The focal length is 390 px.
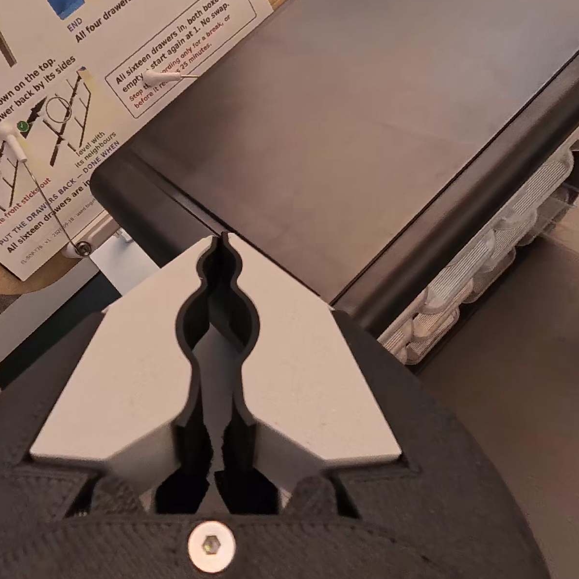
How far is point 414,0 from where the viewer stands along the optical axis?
0.639 ft

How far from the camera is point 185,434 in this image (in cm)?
7.1

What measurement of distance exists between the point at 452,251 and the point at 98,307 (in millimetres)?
382

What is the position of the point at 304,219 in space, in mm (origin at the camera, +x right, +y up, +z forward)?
(4, 27, 152)

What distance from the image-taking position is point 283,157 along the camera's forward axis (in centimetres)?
16.8

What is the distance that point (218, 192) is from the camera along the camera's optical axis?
16.6cm

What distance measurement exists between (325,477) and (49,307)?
46.3 centimetres

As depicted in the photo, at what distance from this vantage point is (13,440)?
0.061 meters

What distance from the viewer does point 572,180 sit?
30.1 centimetres

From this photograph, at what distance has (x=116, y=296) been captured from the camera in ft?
1.361

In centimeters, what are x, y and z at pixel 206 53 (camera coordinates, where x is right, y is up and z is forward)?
(-6.4, 17.9, 28.4)

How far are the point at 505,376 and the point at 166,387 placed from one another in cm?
30.8

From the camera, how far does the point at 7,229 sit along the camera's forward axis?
0.794 feet

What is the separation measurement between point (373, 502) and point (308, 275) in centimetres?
8.7

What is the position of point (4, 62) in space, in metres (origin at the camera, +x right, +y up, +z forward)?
(-0.176, 0.141, 0.210)

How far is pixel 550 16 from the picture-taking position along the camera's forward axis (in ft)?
0.567
